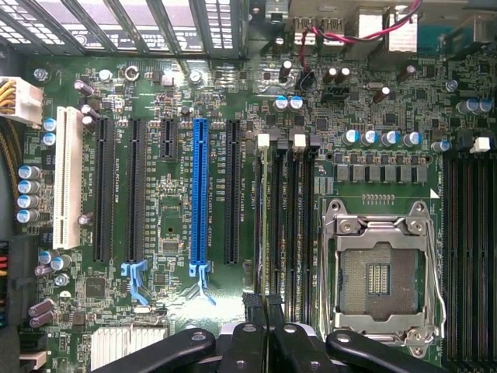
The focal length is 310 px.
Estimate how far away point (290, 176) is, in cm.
19.9
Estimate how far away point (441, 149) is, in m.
0.198
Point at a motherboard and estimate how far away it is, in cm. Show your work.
Position in the image: (194, 186)
Edge pixels: (21, 215), (442, 209)
Size in the image = sqrt((442 - 21)^2 + (215 - 209)^2) = 421 px
Physical size ≈ 27.2 cm
Depth = focal length * physical size / size in the image = 310 * 27.2 / 421 = 20.0 cm
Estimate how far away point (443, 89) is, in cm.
20.6
